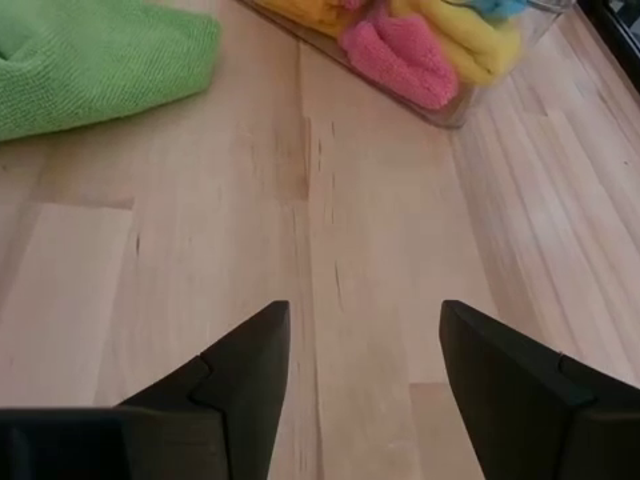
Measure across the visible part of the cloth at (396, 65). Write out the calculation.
True span ≈ 5.0 cm
Endpoints: (374, 79), (436, 42)
Span in the image = √((436 − 374)² + (79 − 42)²) = 72 px
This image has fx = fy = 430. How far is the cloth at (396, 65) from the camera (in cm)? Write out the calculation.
Depth = focal length × true span ÷ span in the image = 430 × 5.0 ÷ 72 = 29.9 cm
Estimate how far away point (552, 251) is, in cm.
29.6
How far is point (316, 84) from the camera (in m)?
0.315
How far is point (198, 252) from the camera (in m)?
0.217
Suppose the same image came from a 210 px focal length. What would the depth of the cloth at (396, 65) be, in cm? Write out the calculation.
Depth = focal length × true span ÷ span in the image = 210 × 5.0 ÷ 72 = 14.6 cm
